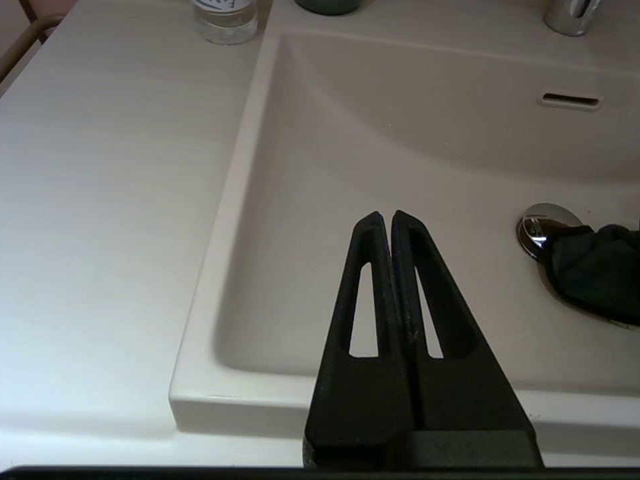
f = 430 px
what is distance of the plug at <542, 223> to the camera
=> 43.1 cm
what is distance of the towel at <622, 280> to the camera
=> 35.9 cm
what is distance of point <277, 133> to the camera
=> 36.7 cm
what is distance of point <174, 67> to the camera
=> 45.5 cm
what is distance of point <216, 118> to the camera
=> 42.3 cm
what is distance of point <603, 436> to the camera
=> 23.2 cm
